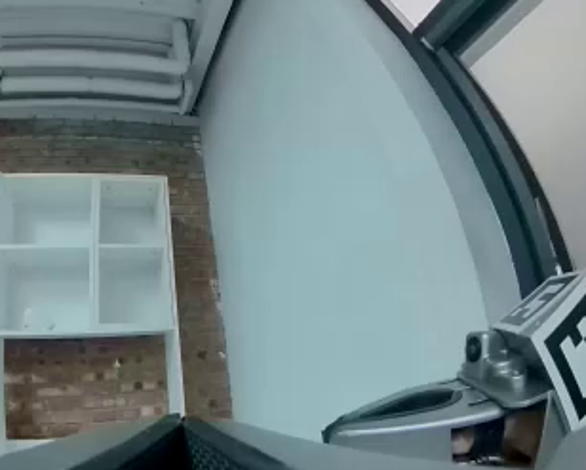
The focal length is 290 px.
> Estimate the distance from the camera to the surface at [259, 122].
1.167 metres from the camera.
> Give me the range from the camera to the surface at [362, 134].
It's roughly 0.763 metres from the lens.
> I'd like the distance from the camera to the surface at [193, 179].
About 1.583 metres from the camera.
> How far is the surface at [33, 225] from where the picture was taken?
The camera is 0.927 metres from the surface at [33, 225].
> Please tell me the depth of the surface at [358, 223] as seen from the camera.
Close to 0.773 metres.
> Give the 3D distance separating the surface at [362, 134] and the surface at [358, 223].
roughly 0.226 metres
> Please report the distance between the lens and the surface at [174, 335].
Approximately 0.919 metres.
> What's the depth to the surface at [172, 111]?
I'd estimate 1.528 metres.
